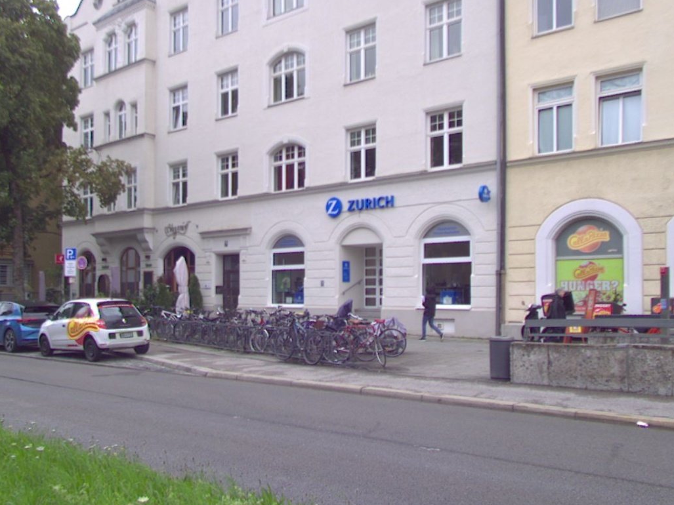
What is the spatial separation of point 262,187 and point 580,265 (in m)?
12.7

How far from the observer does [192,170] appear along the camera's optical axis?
96.0ft

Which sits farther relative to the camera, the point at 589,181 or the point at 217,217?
the point at 217,217

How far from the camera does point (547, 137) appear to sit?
19811mm

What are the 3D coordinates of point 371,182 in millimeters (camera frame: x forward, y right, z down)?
(23097, 1180, -2349)

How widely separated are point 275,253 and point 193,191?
5682mm

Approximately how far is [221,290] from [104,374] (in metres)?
14.7

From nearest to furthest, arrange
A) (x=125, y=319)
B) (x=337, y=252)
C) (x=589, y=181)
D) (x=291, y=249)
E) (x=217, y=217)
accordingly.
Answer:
(x=125, y=319) → (x=589, y=181) → (x=337, y=252) → (x=291, y=249) → (x=217, y=217)

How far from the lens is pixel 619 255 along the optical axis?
18.4 metres

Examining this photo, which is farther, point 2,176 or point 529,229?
point 2,176

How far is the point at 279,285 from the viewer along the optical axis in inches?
1032

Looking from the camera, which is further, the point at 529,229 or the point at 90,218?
the point at 90,218

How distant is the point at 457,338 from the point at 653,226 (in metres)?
6.35

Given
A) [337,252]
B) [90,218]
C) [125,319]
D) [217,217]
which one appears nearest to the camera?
[125,319]

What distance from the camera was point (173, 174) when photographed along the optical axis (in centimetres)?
3054

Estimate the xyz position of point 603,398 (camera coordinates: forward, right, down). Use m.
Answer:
(9.69, 3.84, 2.06)

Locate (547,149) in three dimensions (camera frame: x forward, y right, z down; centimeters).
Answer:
(1978, 611, -290)

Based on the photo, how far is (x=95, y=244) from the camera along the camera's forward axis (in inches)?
1303

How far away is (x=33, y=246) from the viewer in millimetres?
44761

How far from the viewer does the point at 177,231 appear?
97.3ft

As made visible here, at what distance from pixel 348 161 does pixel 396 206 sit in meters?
2.86

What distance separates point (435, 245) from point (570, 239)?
6250 millimetres

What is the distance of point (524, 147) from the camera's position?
65.4 ft
